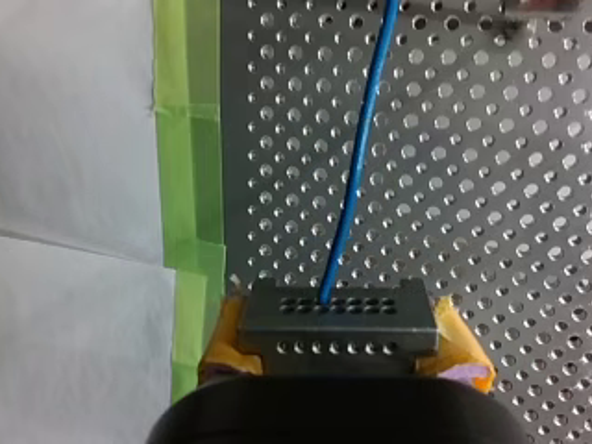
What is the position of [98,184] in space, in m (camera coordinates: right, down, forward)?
(-0.152, -0.029, 0.444)

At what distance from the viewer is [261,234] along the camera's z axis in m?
0.41

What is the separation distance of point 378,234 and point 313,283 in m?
0.06

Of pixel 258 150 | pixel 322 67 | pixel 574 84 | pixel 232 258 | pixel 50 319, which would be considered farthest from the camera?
pixel 50 319

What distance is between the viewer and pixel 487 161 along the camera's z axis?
1.158 ft

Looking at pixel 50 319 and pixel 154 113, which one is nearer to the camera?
pixel 154 113

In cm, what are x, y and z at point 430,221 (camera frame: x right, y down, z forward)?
(9.1, -0.1, 37.3)

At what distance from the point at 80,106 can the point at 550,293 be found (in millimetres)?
363

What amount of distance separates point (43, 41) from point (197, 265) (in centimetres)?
20.0

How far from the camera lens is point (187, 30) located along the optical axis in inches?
15.46

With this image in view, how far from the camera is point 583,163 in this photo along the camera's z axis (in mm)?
337

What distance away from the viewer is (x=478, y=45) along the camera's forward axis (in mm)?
340

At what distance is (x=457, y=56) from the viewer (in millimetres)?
345

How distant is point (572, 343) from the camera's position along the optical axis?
0.37m

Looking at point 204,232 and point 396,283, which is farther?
point 204,232

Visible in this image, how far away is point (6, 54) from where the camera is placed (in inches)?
17.43

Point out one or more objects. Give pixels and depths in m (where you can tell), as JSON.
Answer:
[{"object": "perforated table", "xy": [585, 230], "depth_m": 0.345}, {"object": "grey connector", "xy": [337, 320]}, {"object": "blue cable", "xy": [356, 167]}]

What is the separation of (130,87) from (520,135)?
274mm
